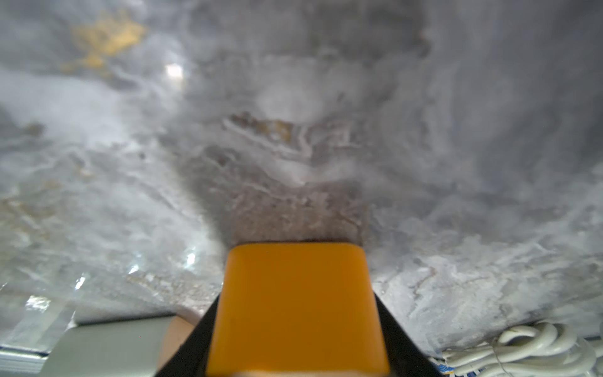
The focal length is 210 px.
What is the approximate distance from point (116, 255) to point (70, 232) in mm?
15

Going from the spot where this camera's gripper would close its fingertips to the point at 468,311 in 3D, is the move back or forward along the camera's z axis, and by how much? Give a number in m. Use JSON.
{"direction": "forward", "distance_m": 0.059}

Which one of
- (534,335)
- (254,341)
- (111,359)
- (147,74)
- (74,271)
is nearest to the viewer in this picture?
(147,74)

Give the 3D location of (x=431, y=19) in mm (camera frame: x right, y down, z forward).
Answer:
(21, -23, 33)

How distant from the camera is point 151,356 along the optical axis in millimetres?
101

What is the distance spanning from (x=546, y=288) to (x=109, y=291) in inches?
9.39

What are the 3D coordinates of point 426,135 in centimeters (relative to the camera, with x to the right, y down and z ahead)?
(2.9, -0.9, 4.7)

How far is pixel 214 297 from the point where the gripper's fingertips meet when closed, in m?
0.041

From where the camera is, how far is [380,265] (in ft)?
0.299

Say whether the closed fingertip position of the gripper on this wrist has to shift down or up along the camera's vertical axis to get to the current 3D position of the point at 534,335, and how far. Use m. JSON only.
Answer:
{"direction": "down", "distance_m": 0.084}

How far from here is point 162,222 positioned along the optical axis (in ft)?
0.202

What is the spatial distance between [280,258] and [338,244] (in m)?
0.020

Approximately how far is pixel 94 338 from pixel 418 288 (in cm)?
17.2

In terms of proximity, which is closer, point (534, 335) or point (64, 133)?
point (64, 133)

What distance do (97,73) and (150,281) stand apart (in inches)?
3.16

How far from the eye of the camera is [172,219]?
2.40 inches

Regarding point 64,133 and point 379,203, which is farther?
point 379,203

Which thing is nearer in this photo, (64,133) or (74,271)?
(64,133)

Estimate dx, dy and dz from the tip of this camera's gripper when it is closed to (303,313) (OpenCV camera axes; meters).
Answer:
(0.002, -0.014, -0.035)

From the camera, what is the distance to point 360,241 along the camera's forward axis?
76 millimetres

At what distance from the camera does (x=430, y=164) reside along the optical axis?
0.174ft

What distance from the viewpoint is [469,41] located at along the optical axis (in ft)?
0.115

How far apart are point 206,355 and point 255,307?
0.079 feet

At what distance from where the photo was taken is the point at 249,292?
63 millimetres

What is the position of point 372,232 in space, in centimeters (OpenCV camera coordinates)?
(2.6, 1.8, 7.3)

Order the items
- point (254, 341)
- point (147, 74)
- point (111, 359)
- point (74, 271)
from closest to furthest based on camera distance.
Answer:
point (147, 74) < point (254, 341) < point (74, 271) < point (111, 359)

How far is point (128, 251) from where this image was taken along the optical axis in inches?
2.77
